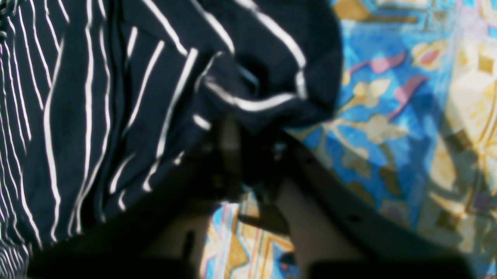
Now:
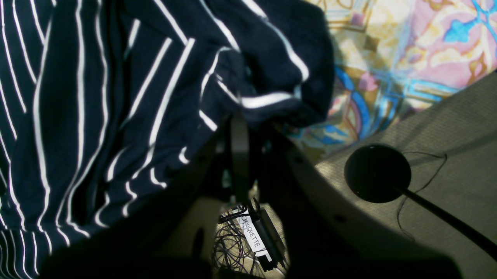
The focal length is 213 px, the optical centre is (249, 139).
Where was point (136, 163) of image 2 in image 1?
moved
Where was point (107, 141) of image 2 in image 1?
moved
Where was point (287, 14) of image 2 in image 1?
moved
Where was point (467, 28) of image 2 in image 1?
out of view
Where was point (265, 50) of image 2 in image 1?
moved
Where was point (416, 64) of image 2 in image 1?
out of view
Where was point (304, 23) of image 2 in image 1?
moved
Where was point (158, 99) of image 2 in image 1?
moved
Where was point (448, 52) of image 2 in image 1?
out of view
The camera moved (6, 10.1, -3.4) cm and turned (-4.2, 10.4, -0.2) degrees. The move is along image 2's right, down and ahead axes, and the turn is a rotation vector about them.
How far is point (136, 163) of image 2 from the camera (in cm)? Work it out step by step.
Match in image 1: it moved, so can't triangulate
Depth ≈ 15.0 cm
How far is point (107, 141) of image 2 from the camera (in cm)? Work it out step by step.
Match in image 1: it moved, so can't triangulate
Depth ≈ 15.0 cm
